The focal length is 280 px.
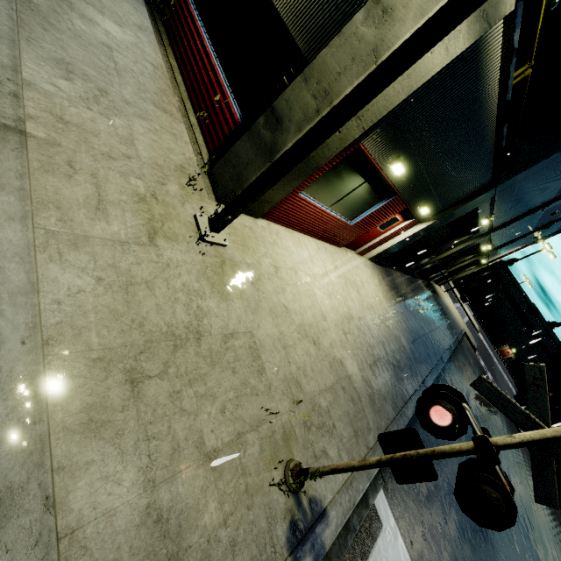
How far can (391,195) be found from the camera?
795cm

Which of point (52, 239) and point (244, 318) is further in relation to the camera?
point (244, 318)

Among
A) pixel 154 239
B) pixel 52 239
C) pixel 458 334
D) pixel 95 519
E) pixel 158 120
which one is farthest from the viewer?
pixel 458 334

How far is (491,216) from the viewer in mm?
12805

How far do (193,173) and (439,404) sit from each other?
16.3 feet

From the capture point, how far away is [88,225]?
3.05 m

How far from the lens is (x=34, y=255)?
8.25ft

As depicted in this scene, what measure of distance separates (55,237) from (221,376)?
7.47 feet

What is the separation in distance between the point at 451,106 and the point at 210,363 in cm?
625

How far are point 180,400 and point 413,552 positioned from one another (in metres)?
5.55

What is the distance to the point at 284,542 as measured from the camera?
3.04 m

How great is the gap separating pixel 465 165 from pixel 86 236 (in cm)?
894

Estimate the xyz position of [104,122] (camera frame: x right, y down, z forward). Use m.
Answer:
(-2.50, -2.25, 3.99)

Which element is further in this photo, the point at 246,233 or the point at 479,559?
the point at 479,559

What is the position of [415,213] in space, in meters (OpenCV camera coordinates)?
(4.65, -2.30, 9.63)

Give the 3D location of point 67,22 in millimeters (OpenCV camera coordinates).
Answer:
(-3351, -4070, 4422)

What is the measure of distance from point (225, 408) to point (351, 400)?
3139 mm

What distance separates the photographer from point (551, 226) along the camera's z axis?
884 inches

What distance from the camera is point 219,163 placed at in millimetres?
5504

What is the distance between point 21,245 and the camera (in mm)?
2463

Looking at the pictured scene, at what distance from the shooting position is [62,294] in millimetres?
2551

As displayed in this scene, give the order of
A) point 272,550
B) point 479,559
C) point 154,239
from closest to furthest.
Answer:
1. point 272,550
2. point 154,239
3. point 479,559

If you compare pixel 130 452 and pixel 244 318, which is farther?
pixel 244 318
